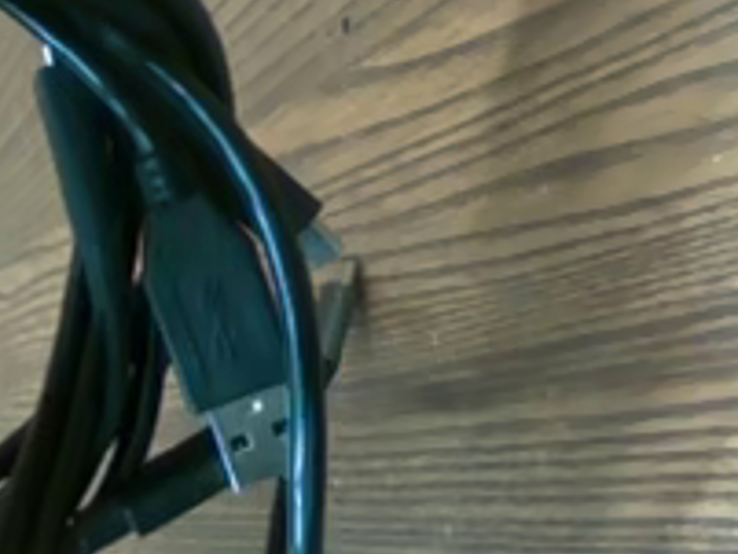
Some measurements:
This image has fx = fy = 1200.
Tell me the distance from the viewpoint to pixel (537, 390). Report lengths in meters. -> 0.248 meters.
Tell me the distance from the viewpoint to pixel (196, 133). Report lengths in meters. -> 0.167 meters.
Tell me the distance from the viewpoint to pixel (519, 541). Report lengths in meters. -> 0.257 meters.
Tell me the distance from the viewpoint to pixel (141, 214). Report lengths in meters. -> 0.173 meters.
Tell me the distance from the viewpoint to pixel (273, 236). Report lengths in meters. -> 0.168 meters.
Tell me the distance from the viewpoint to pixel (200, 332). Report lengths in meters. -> 0.173 meters.
